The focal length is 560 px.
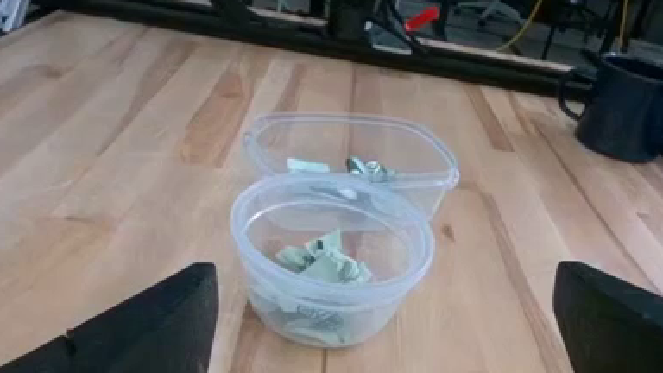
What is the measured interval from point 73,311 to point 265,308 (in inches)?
3.76

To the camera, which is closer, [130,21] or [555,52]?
[130,21]

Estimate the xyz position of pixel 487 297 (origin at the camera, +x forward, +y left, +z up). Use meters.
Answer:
(0.346, -0.098, -0.070)

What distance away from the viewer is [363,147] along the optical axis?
0.51 meters

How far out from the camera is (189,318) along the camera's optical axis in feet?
0.29

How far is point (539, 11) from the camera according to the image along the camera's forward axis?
350.2 cm

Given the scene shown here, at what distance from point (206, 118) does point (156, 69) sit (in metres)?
0.12

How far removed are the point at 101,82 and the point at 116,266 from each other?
10.92 inches

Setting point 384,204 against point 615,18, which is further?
point 615,18

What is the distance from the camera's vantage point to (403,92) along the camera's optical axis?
0.64m

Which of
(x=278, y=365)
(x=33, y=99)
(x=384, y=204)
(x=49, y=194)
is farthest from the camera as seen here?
(x=33, y=99)

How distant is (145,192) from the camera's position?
15.14 inches

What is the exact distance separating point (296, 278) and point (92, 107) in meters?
0.31

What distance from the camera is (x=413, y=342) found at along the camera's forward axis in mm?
302

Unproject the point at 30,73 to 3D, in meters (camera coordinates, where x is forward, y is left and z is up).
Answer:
(0.522, 0.276, 0.103)

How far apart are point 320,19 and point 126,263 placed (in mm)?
532

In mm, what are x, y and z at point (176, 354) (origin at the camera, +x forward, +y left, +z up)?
(85, 23, -26)

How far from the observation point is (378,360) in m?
0.29

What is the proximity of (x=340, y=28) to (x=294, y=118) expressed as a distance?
8.92 inches

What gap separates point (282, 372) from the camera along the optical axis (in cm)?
27.1

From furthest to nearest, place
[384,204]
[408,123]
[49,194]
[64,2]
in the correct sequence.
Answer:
[64,2] → [408,123] → [49,194] → [384,204]

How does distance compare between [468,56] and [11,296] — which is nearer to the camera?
[11,296]

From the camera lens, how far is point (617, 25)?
3490 millimetres
